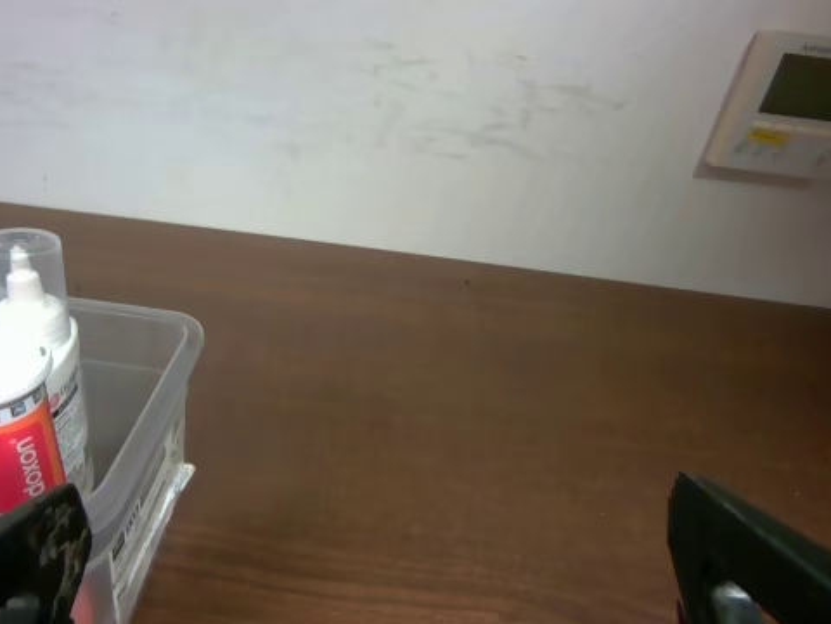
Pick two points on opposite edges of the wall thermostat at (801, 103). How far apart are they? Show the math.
Physical size ≈ 12.7 cm
Edges: (792, 176), (810, 37)
Size in pixels = sqrt((810 - 792)^2 + (176 - 37)^2) = 140 px
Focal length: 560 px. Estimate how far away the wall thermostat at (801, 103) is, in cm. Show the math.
Depth = focal length * physical size / size in pixels = 560 * 12.7 / 140 = 50.8 cm
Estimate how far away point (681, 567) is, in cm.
8.4
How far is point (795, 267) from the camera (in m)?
0.61
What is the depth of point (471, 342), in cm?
48.2
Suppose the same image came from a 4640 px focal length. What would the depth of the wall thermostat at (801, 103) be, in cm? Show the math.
Depth = focal length * physical size / size in pixels = 4640 * 12.7 / 140 = 420.9 cm
